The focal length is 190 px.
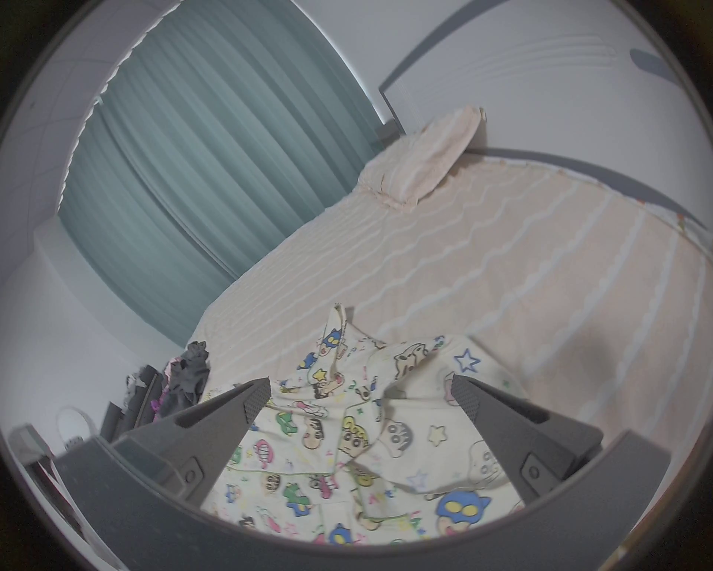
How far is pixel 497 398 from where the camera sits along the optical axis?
0.054m

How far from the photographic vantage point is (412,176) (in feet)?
1.679

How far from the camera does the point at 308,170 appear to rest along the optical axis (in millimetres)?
1244

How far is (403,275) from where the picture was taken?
34.5cm

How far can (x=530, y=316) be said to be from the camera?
173 mm

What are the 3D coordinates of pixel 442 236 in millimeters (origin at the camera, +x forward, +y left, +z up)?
(358, -172, 98)

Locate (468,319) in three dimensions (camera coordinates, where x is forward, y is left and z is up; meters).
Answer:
(0.221, -0.142, -0.042)

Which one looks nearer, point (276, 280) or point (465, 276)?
point (465, 276)

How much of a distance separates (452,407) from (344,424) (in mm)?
128

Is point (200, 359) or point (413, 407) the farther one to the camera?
point (200, 359)

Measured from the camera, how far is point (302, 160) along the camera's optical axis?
1196 millimetres

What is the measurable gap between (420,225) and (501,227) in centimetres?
18.3

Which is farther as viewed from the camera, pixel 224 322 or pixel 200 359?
pixel 224 322

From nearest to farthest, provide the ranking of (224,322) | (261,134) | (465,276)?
(465,276) < (224,322) < (261,134)

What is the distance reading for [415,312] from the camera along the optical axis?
0.913 feet

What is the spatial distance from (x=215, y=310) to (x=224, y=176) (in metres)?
0.971

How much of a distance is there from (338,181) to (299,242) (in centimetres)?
70.4

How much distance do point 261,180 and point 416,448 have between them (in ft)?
5.226

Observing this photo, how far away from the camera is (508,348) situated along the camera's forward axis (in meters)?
0.169

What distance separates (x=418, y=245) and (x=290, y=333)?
0.345 metres

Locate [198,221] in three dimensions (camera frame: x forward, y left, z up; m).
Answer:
(1.249, 1.280, 0.524)

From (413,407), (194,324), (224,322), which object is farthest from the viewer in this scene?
(194,324)

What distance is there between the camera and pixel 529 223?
9.74 inches
